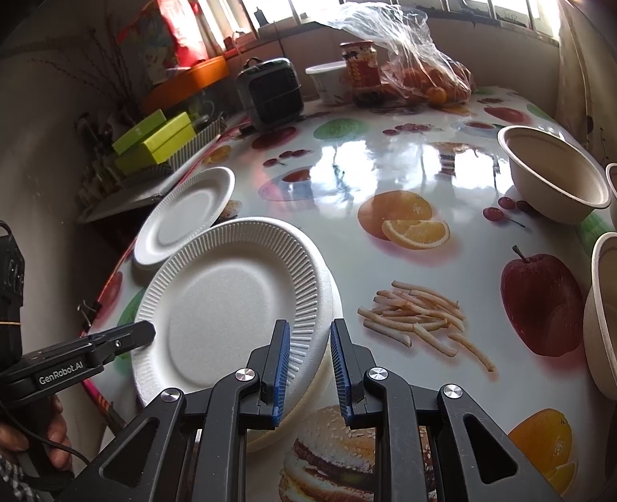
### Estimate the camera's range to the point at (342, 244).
19.3 cm

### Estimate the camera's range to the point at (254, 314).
15.6 cm

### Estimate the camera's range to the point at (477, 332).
11.7 cm

